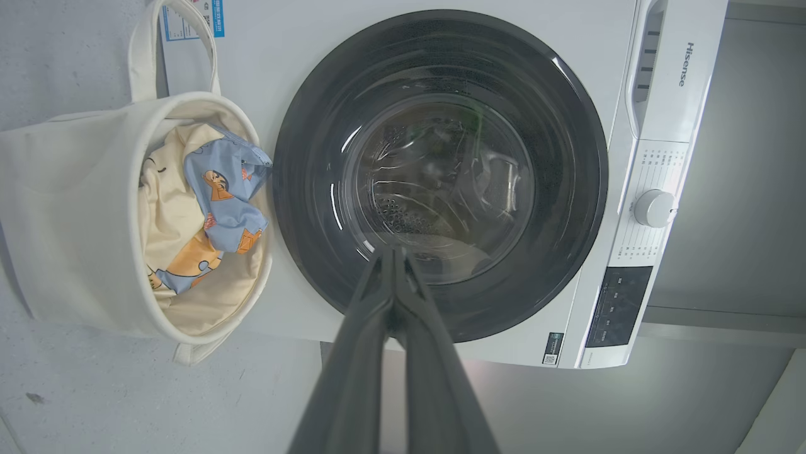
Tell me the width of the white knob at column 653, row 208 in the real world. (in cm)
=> Approximately 5.3 cm.
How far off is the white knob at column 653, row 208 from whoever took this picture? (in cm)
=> About 44.8 cm from the camera.
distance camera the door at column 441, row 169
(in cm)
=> About 51.3 cm from the camera.
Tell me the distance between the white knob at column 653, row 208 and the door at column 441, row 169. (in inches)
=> They're about 12.6 in apart.
